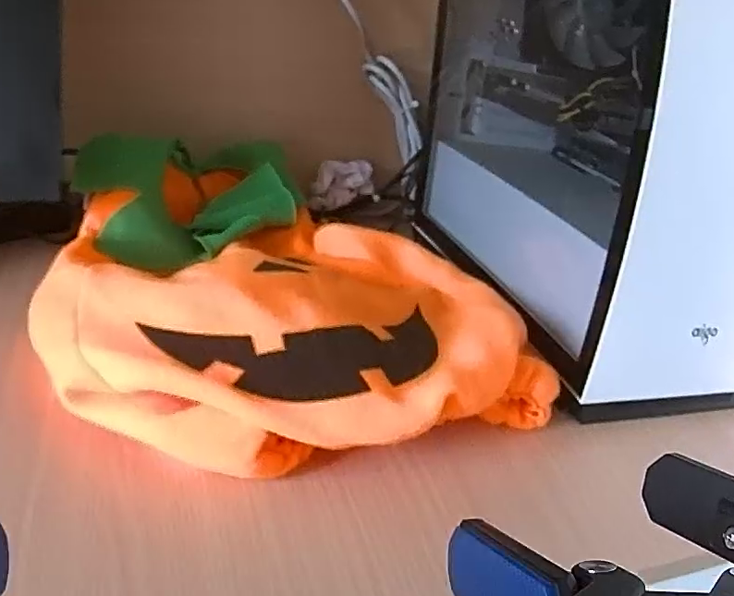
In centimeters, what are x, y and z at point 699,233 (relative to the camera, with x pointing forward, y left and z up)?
(39.9, -21.5, 4.4)

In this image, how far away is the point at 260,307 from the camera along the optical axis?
1.078 feet

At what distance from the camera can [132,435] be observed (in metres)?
0.315

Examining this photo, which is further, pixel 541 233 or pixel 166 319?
pixel 541 233

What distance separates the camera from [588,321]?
40.9 cm

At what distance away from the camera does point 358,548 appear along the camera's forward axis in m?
0.282

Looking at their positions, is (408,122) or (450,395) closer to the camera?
(450,395)

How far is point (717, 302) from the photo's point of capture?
0.425 meters

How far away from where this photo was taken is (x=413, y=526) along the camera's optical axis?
30.1cm

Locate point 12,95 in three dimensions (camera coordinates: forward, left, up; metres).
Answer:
(0.405, 0.235, 0.144)

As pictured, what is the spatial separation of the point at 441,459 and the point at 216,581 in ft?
0.467

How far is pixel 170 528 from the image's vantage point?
271mm

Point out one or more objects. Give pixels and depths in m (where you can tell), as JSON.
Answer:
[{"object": "white computer case", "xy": [678, 134], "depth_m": 0.367}, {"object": "cables", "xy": [394, 108]}]

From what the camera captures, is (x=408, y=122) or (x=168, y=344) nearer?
(x=168, y=344)

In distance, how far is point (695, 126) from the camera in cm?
37.0

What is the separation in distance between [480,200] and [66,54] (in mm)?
404

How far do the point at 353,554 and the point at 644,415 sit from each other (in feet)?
0.805

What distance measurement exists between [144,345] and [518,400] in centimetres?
21.3
